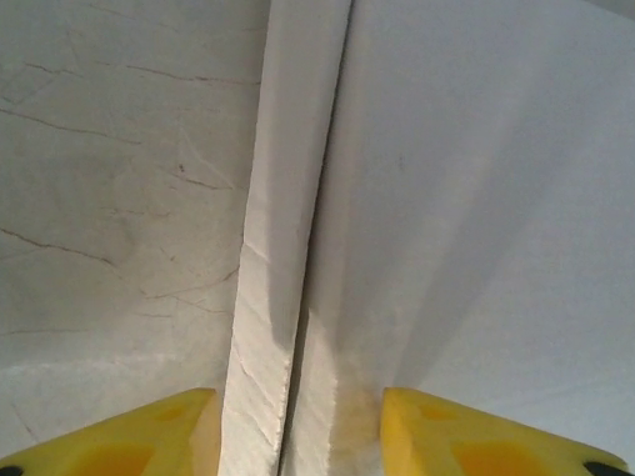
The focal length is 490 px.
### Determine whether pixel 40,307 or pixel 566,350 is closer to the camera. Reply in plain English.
Pixel 40,307 is the nearer one.

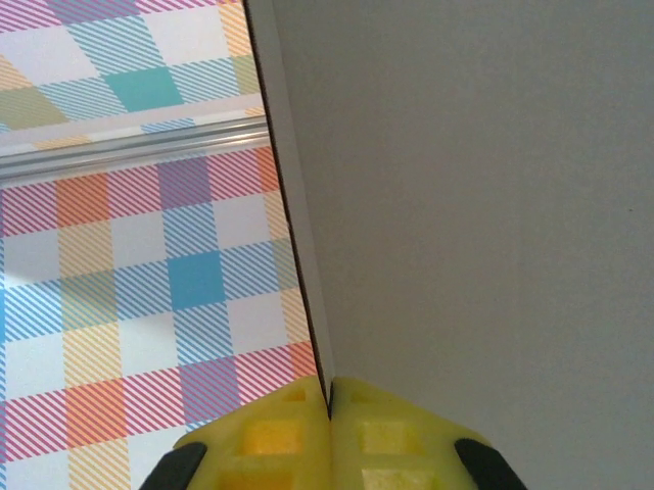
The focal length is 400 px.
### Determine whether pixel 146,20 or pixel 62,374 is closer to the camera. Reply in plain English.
Pixel 146,20 is the nearer one.

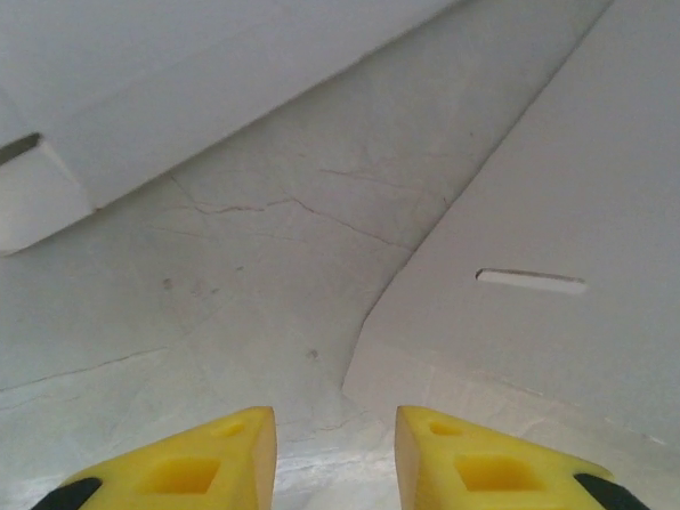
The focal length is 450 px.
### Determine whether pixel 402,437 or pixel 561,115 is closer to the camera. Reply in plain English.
Pixel 402,437 is the nearer one.

